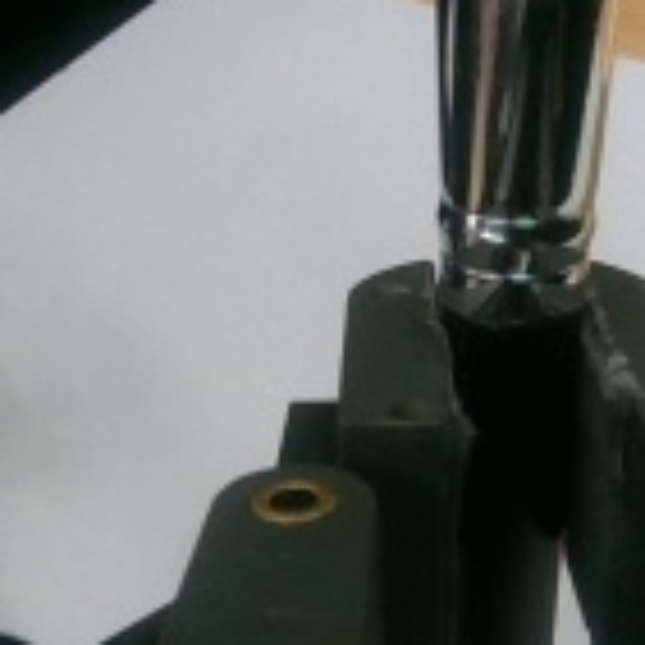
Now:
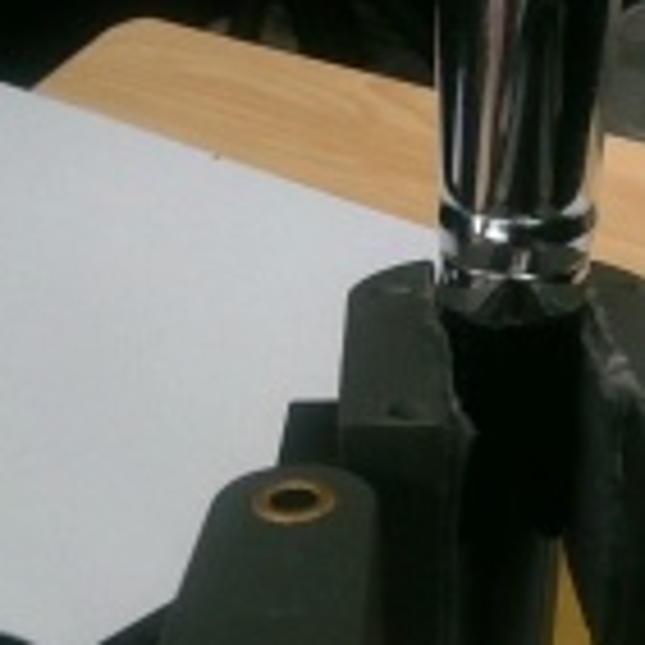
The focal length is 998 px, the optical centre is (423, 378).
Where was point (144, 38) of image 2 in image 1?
out of view
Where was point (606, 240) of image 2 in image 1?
out of view
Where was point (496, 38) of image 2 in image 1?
on the gripper
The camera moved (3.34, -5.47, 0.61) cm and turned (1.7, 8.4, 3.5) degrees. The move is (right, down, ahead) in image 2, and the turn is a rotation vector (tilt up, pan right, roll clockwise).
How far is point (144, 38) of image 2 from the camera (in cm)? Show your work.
In image 1: out of view, so can't triangulate
Depth ≈ 61.6 cm
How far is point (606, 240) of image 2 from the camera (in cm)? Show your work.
In image 1: out of view, so can't triangulate
Depth ≈ 41.7 cm
